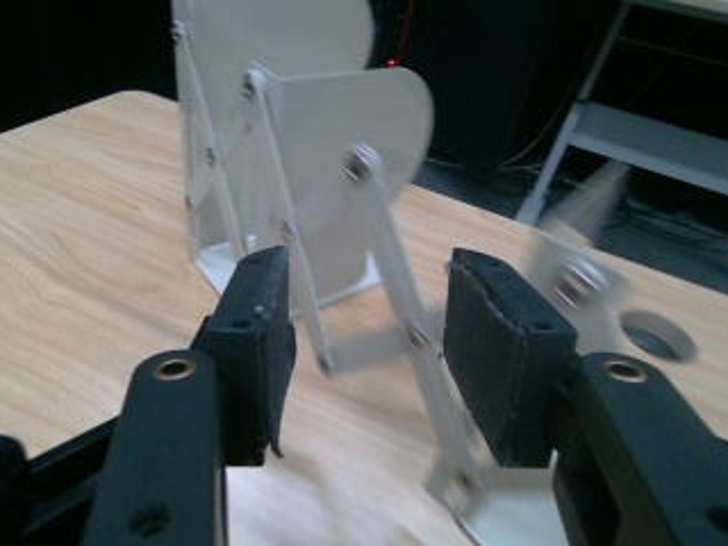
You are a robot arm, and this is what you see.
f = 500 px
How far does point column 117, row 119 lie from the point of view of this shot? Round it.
47 cm from the camera.
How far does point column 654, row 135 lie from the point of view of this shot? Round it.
160 cm from the camera.
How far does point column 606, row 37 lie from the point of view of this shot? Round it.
145 cm from the camera.
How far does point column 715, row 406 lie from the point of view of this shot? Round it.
31 cm from the camera.
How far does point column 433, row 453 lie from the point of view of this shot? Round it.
25 cm from the camera.
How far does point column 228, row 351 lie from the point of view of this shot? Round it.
7 cm from the camera.
